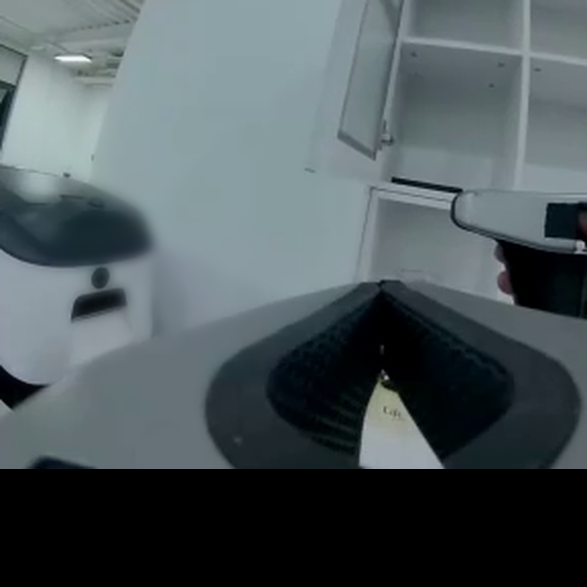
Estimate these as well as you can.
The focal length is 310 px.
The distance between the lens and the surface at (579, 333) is 2.4 inches.
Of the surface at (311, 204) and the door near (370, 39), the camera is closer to the door near (370, 39).
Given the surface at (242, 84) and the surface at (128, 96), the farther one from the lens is the surface at (128, 96).
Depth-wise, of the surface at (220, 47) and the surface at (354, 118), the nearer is the surface at (354, 118).
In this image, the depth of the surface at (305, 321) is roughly 3.7 inches.
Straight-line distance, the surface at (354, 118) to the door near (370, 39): 4.8 inches.
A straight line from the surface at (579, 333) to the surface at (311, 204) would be 33.0 inches long.
